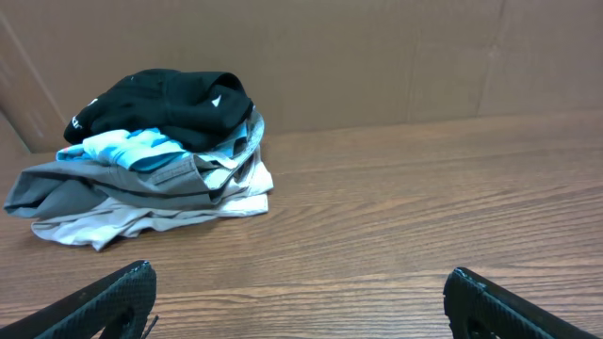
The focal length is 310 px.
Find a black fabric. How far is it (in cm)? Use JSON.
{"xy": [160, 98], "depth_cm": 40.9}
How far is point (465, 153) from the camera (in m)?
0.50
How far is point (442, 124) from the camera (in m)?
0.60
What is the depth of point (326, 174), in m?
0.47
